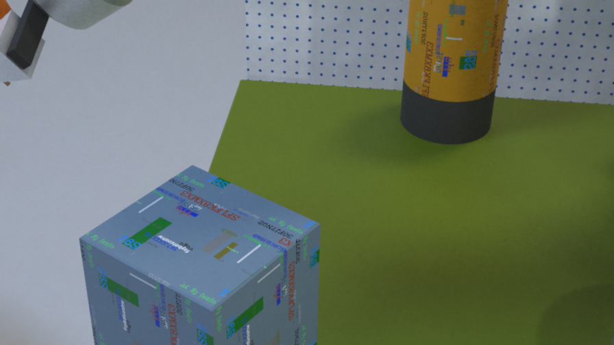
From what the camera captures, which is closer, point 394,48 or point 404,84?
point 404,84

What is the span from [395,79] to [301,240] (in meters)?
0.603

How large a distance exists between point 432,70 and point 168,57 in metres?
2.039

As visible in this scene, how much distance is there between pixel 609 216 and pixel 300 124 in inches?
10.17

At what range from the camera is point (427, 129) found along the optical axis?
0.797 m

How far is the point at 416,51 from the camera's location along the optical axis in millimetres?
771

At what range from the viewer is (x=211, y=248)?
15.01 inches

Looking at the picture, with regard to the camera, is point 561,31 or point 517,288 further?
point 561,31

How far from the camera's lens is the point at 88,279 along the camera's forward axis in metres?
0.397

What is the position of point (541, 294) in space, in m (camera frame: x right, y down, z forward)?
(0.155, 0.080, 0.648)

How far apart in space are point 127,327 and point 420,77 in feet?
1.434

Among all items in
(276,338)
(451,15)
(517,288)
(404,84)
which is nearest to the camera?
(276,338)

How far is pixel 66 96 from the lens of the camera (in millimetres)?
2543

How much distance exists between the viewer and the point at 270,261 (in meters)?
0.376

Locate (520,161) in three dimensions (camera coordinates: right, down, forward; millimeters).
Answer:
(169, -9, 780)

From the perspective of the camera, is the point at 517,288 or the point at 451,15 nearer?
the point at 517,288

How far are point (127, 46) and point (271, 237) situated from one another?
2473 mm

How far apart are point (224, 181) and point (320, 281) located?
9.83 inches

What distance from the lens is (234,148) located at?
0.788m

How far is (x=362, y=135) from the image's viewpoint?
31.83 inches

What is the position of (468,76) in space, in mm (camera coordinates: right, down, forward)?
(125, -75, 764)

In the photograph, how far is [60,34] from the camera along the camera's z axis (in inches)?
111.75

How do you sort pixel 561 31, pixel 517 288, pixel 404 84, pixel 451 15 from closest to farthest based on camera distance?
pixel 517 288, pixel 451 15, pixel 404 84, pixel 561 31
